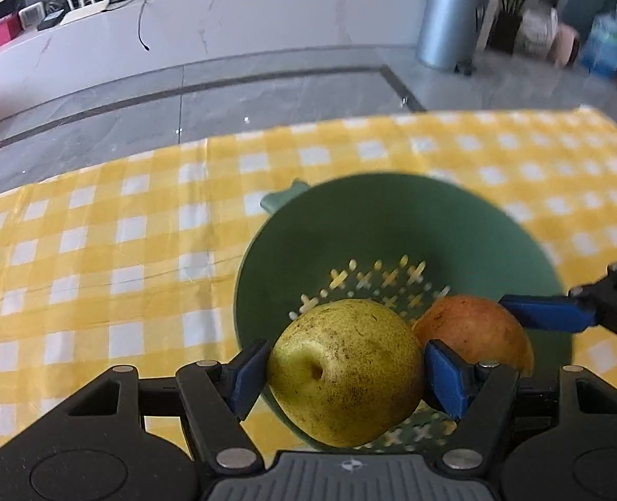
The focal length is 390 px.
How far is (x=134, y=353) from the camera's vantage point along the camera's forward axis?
256mm

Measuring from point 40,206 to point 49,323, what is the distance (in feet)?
0.501

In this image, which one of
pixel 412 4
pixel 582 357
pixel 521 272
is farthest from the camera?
pixel 412 4

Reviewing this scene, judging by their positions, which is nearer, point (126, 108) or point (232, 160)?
point (232, 160)

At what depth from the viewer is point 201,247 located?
314mm

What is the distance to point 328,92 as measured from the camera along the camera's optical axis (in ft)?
4.047

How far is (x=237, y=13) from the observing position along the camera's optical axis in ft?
4.098

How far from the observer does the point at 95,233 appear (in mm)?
322

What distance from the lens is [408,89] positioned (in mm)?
1276

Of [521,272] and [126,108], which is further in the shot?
[126,108]

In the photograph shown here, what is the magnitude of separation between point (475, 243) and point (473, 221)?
0.056ft

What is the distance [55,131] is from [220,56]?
2.292ft

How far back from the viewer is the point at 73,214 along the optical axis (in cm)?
33.6

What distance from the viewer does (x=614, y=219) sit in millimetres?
347

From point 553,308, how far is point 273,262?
16.0 cm

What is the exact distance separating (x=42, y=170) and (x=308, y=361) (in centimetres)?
127.7

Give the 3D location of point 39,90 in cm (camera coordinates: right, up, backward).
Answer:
(-112.4, 64.5, -119.2)

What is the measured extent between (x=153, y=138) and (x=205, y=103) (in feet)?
0.716

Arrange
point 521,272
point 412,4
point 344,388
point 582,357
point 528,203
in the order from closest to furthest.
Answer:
point 344,388
point 521,272
point 582,357
point 528,203
point 412,4

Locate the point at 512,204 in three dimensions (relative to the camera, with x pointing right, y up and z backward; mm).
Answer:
(208, 48, -354)

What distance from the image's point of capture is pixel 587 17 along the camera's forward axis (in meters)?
1.649

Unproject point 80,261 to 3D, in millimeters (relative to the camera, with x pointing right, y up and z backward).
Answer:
(-206, -9, -303)

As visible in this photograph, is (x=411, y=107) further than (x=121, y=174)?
Yes
